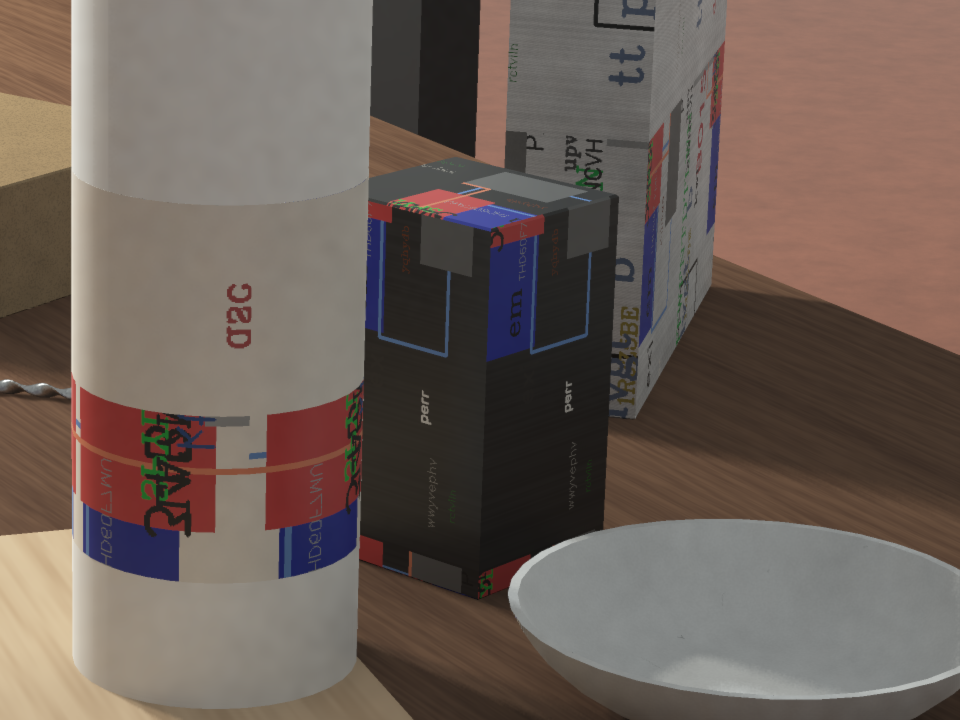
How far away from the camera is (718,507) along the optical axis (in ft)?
3.97

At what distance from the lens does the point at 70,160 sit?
4.697 feet

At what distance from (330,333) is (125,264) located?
0.06 m

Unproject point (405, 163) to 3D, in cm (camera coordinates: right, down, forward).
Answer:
(-3.7, -9.7, 168.0)

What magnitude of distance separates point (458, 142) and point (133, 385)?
96.6 cm

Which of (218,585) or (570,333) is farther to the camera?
(570,333)

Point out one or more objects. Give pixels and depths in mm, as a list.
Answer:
- box (483, 370): 1090 mm

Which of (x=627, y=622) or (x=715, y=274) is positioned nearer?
(x=627, y=622)

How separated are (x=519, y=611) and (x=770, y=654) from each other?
3.76 inches

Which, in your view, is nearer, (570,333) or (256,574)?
(256,574)

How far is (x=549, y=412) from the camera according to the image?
112.1 centimetres

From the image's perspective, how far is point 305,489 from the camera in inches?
39.61

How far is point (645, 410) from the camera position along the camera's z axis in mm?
1313

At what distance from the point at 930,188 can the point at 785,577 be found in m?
4.11

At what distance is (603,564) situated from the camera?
1080 millimetres

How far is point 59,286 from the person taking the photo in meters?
1.43

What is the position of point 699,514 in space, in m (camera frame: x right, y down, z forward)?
(0.077, 0.054, 1.201)

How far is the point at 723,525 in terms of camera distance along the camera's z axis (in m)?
1.10
